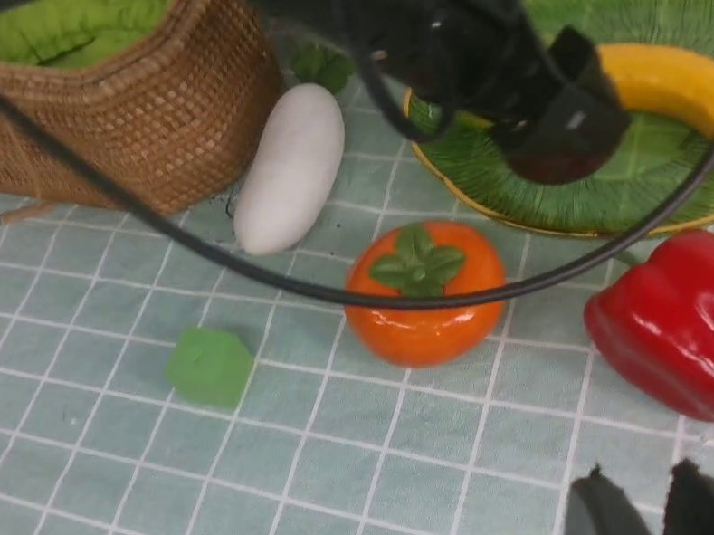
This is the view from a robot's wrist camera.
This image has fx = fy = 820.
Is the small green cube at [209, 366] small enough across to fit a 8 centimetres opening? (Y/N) Y
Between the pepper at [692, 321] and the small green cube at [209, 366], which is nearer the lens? the pepper
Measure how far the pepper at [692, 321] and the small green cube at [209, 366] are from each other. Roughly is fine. ~26 centimetres
